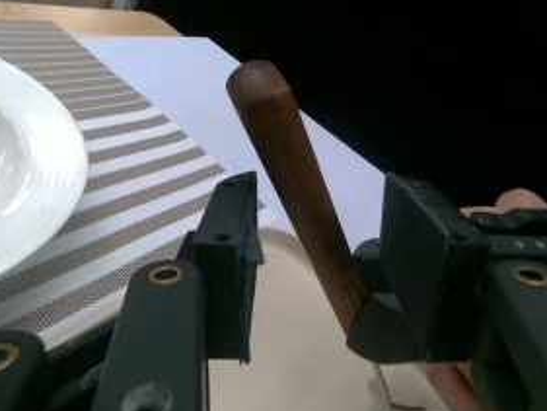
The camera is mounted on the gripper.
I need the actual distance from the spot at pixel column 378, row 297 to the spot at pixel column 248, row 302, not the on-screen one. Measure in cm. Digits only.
4.5

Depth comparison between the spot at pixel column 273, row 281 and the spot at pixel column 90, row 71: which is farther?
spot at pixel column 90, row 71

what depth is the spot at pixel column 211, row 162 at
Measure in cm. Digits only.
35.2

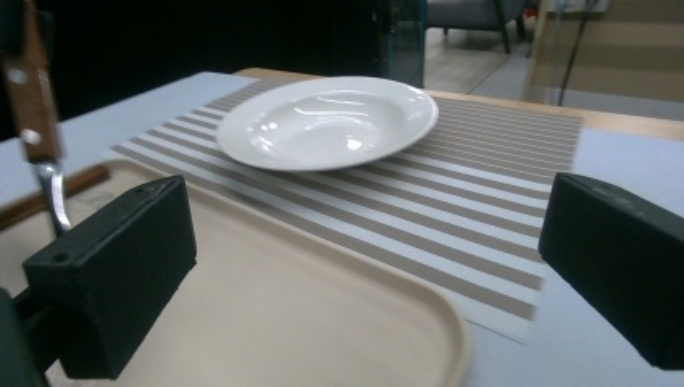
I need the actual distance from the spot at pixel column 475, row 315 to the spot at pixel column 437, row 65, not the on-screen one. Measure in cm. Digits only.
297.5

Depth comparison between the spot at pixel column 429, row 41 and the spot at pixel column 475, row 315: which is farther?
spot at pixel column 429, row 41

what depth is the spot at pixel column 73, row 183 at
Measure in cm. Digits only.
32.2

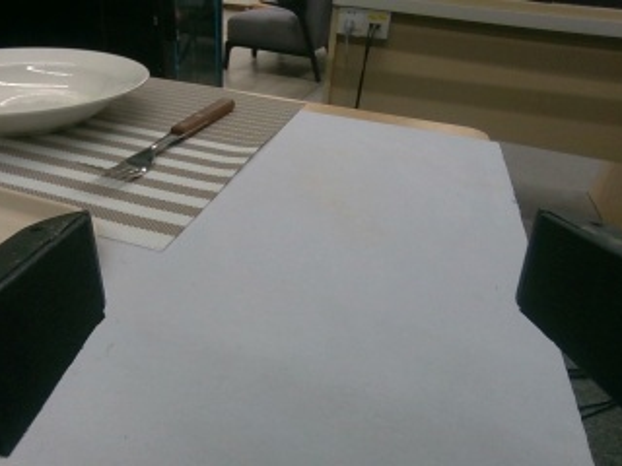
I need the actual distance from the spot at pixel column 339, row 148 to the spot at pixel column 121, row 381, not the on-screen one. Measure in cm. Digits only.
26.5

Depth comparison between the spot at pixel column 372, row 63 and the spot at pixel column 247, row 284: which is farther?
spot at pixel column 372, row 63

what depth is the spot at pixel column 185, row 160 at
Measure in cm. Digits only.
31.8

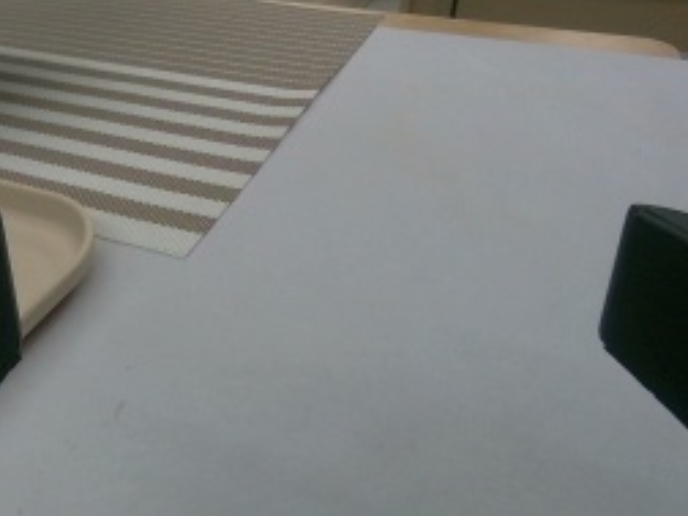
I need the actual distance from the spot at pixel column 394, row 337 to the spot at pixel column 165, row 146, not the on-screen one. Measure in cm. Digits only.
15.4

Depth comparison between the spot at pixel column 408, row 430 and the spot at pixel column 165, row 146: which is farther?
spot at pixel column 165, row 146

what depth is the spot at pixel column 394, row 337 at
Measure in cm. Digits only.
18.7

